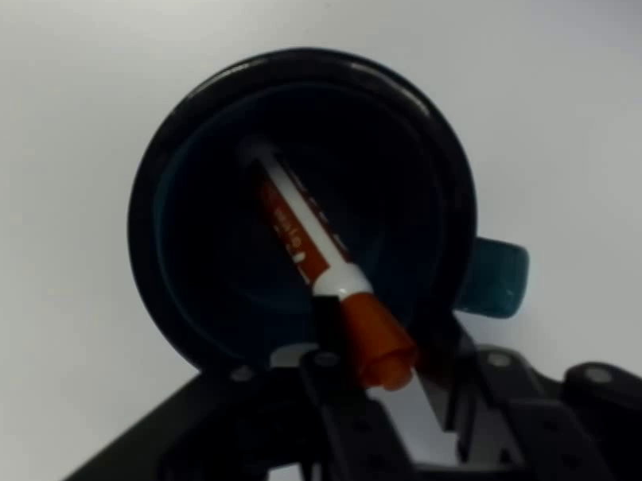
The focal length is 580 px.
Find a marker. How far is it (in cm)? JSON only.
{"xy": [305, 218], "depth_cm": 18.9}
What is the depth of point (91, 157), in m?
0.259
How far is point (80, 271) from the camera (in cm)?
26.6
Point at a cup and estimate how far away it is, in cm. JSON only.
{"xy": [142, 214], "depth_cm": 16.2}
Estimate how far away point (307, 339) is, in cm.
20.7
